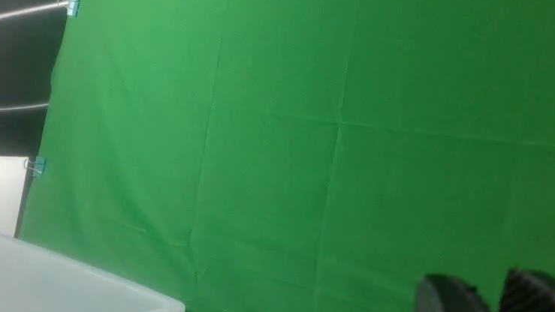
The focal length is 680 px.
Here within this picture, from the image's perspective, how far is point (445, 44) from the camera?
70.9cm

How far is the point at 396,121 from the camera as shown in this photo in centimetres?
73.1

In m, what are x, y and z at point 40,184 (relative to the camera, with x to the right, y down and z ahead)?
(-0.348, 0.043, 0.982)

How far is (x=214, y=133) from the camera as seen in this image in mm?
846

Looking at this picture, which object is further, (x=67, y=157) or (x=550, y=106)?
(x=67, y=157)

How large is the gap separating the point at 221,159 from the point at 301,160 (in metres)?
0.111

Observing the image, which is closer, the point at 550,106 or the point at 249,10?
the point at 550,106

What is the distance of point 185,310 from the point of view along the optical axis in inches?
32.86

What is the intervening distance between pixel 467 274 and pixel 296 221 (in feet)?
0.644

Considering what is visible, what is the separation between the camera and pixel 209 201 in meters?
0.847

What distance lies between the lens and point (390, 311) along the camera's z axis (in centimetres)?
73.0

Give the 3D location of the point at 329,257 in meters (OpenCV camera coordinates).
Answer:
(0.057, 0.114, 0.766)

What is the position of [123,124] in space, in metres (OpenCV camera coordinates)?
(-0.210, -0.043, 0.918)

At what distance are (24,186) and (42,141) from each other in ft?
0.253

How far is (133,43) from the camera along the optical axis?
0.915 m

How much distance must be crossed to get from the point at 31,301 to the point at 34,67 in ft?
1.119

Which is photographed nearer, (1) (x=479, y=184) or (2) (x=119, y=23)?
(1) (x=479, y=184)

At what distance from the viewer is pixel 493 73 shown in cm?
68.4

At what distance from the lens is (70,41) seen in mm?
969

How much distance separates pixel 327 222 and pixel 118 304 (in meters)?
0.296

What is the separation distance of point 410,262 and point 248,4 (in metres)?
0.360
